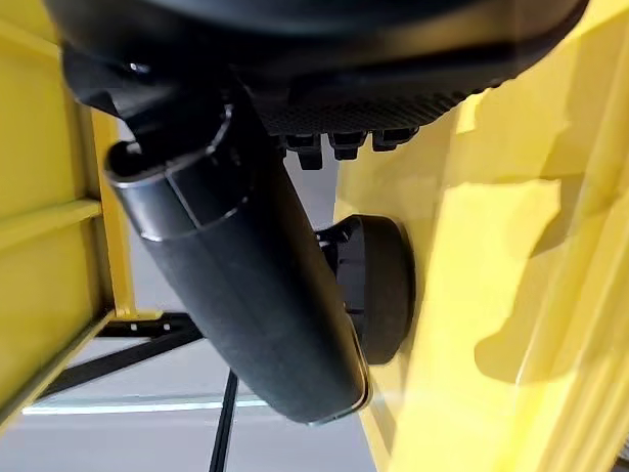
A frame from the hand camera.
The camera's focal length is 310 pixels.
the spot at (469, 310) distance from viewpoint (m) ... 0.177
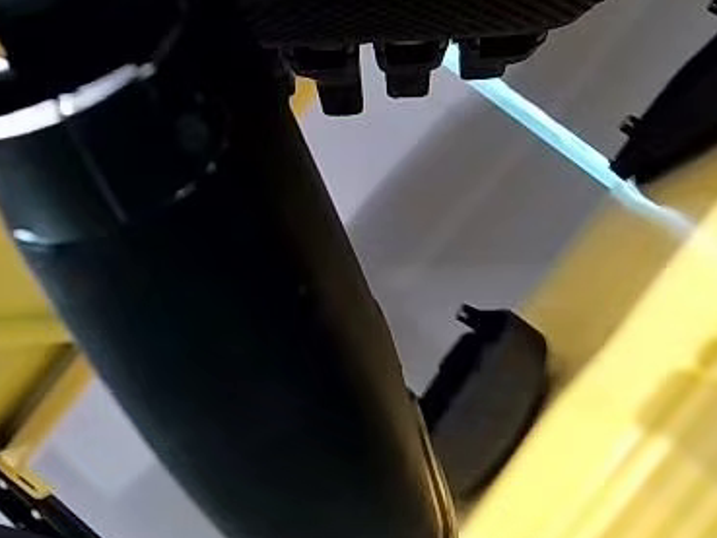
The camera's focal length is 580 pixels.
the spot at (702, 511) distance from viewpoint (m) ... 0.204
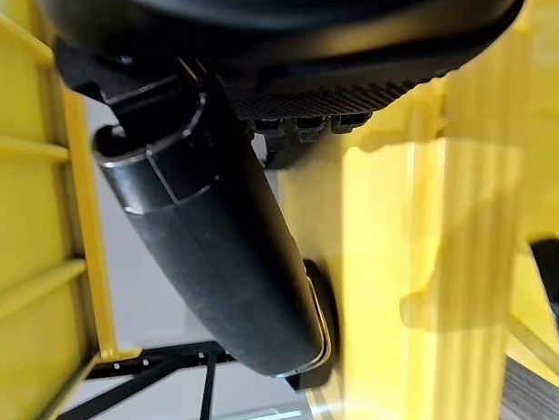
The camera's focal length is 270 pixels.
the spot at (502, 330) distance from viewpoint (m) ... 0.121
